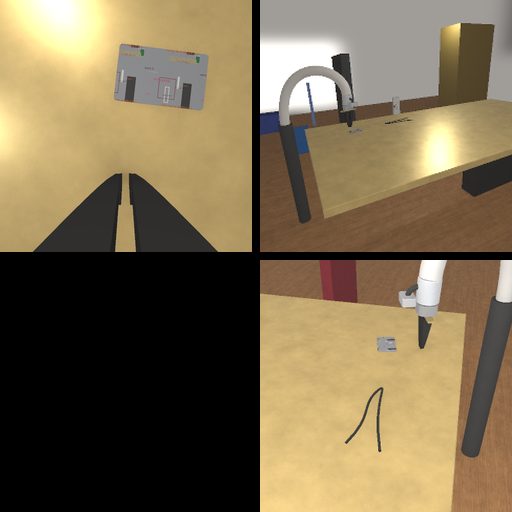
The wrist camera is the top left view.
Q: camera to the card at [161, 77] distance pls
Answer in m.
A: 0.138 m
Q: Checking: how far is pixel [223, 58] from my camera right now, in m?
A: 0.141 m
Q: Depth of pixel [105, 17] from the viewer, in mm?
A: 137 mm
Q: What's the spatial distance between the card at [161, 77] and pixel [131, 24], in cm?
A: 5.7 cm
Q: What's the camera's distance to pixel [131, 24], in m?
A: 0.138 m
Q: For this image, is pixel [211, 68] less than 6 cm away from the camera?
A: no
